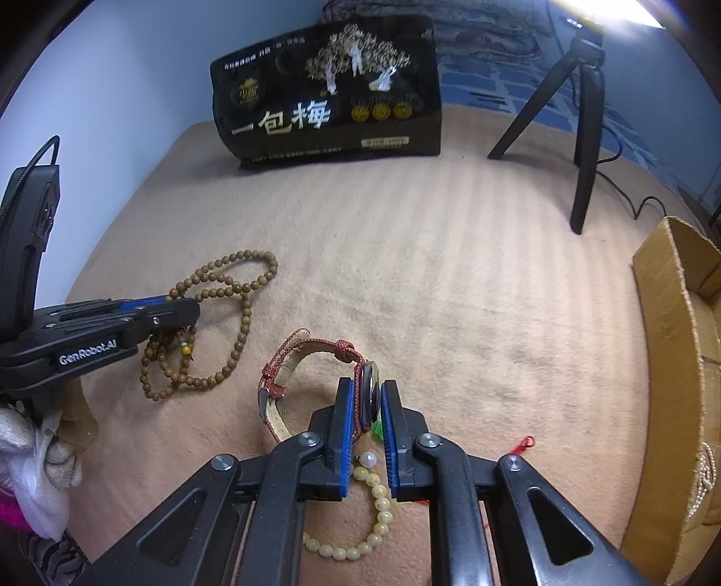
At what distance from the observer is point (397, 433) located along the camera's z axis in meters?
0.082

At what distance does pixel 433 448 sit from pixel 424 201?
19.6 cm

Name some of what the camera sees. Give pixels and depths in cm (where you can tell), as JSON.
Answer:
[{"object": "red-brown strap", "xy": [302, 347], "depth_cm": 13.3}, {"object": "pale yellow bead bracelet", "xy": [374, 510]}, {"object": "black snack bag", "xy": [329, 104], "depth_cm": 20.9}, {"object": "red cord", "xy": [523, 442]}, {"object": "tripod", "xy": [581, 117]}, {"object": "open cardboard box", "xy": [676, 361]}]

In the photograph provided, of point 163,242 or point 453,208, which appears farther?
point 163,242

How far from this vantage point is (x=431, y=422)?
0.453 feet

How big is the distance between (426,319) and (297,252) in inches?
4.32

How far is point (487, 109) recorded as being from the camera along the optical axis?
29.3 cm

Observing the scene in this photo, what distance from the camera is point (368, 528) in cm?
11.5

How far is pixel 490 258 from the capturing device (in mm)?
180

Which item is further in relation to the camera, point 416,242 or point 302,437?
point 416,242

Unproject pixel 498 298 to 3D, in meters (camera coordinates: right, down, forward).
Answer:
(0.087, -0.010, 0.165)

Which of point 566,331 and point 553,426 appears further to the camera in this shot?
point 566,331

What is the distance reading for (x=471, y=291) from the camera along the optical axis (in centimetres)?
17.0

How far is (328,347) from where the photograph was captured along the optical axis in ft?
0.428

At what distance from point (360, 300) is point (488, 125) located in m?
0.301

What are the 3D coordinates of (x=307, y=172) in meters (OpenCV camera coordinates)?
(-0.059, -0.147, 0.259)

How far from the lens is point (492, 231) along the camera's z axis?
19.2 cm

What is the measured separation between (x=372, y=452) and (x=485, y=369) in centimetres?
7.8
